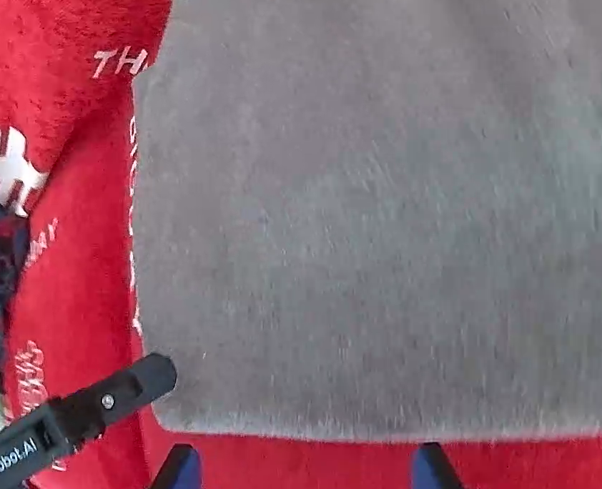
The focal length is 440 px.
the spot at pixel (419, 439) or the spot at pixel (120, 271) in front: The spot at pixel (419, 439)
the spot at pixel (197, 114) range from camera: 0.231 m
the spot at pixel (494, 158) camera distance: 0.130 m
measured distance the spot at pixel (559, 104) to the spot at pixel (120, 271): 0.340 m
the spot at pixel (329, 314) depth (from camera): 0.170 m
the spot at pixel (559, 104) camera range: 0.116 m
range to the spot at pixel (254, 417): 0.196 m
